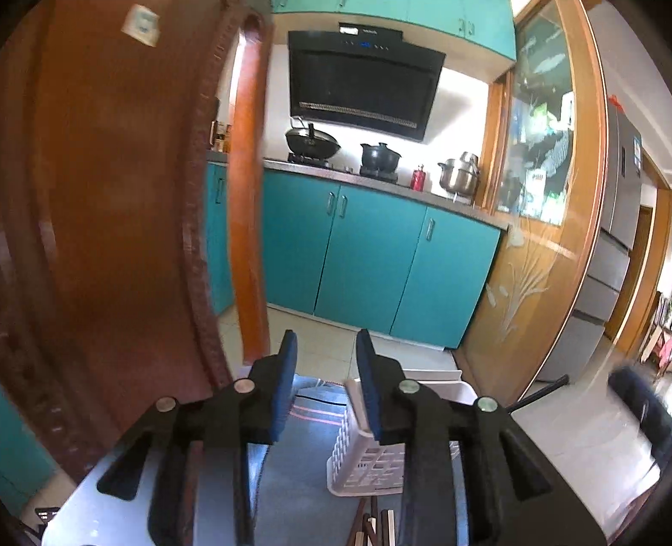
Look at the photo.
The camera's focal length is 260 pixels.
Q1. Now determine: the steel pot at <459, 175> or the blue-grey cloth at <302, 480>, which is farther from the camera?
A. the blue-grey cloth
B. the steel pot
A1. B.

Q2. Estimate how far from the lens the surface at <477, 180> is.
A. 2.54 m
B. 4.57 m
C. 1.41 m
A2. C.

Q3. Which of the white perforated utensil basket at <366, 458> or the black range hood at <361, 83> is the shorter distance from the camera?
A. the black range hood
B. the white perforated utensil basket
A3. B.

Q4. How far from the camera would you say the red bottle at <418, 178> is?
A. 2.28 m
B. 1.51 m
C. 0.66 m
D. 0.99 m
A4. B.

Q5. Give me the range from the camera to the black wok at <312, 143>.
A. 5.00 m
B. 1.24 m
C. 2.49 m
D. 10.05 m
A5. B.

